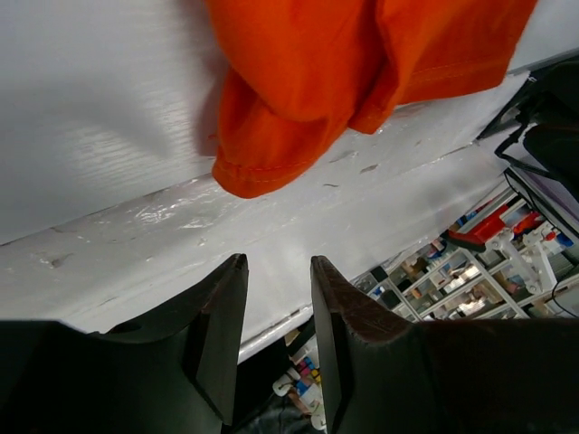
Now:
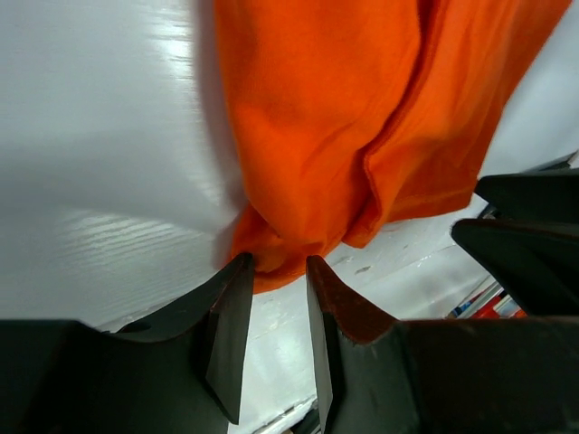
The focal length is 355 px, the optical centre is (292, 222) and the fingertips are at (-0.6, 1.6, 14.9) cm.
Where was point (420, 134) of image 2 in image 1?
out of view
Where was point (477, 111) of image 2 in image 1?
out of view
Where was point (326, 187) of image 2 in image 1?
[329, 44]
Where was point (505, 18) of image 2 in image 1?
out of view
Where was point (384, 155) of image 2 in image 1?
[403, 2]
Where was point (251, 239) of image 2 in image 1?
[239, 122]
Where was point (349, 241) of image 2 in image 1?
[357, 126]
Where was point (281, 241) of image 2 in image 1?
[275, 121]
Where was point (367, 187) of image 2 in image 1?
[381, 48]
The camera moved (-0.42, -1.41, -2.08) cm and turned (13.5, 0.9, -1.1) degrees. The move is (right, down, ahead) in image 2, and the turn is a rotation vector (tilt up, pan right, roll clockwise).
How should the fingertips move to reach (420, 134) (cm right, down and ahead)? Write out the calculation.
In image 1: out of view, so can't triangulate
Depth by eye ≈ 15.2 cm
Right of the camera = (x − centre x) × depth / focal length = (420 − 292) × 15.2 / 355 = 5.5 cm
Down from the camera = (y − centre y) × depth / focal length = (134 − 222) × 15.2 / 355 = -3.8 cm
Offset = (right, down, depth) − fingertips = (5.5, -3.8, 15.2) − (-0.6, 1.6, 14.9) = (6.1, -5.4, 0.3) cm
Between the fingers? no
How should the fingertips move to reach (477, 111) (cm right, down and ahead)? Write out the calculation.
In image 1: out of view, so can't triangulate
Depth by eye ≈ 17.5 cm
Right of the camera = (x − centre x) × depth / focal length = (477 − 292) × 17.5 / 355 = 9.1 cm
Down from the camera = (y − centre y) × depth / focal length = (111 − 222) × 17.5 / 355 = -5.5 cm
Offset = (right, down, depth) − fingertips = (9.1, -5.5, 17.5) − (-0.6, 1.6, 14.9) = (9.7, -7.1, 2.6) cm
Between the fingers? no
